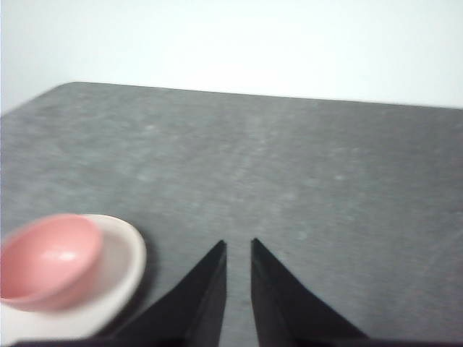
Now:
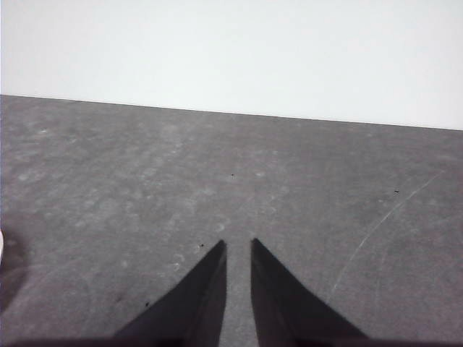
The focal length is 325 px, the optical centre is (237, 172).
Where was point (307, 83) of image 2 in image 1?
[395, 68]
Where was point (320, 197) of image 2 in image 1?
[397, 206]
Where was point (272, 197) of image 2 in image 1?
[349, 205]
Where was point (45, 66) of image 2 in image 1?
[144, 60]
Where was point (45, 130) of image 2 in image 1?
[151, 126]
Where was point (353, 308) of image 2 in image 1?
[415, 324]
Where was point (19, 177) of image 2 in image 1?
[140, 177]
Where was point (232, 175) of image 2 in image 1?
[312, 178]
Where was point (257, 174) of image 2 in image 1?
[337, 177]
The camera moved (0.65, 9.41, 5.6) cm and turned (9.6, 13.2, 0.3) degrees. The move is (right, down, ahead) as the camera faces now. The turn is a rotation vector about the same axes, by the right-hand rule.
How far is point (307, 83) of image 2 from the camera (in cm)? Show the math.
In image 1: (395, 68)
Lens distortion: small
With the camera's turn undone = (395, 68) rotated by (-9.6, -13.2, -0.3) degrees = (306, 131)
Shift in y = 131 - 83 = 48 px
Pixels from centre = 131 - 172 = -41 px
Depth = (focal length * move down - pixels from centre * move ahead) / shift = (325 * 9.41 - (-41) * 5.6) / 48 = (3058.25 - (-229.6)) / 48 = 3287.85 / 48 = 68.5 cm
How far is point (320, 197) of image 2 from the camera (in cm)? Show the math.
In image 1: (397, 206)
Lens distortion: small
With the camera's turn undone = (397, 206) rotated by (-9.6, -13.2, -0.3) degrees = (316, 257)
Shift in y = 257 - 197 = 60 px
Pixels from centre = 257 - 172 = 85 px
Depth = (focal length * move down - pixels from centre * move ahead) / shift = (325 * 9.41 - 85 * 5.6) / 60 = (3058.25 - 476) / 60 = 2582.25 / 60 = 43.0 cm
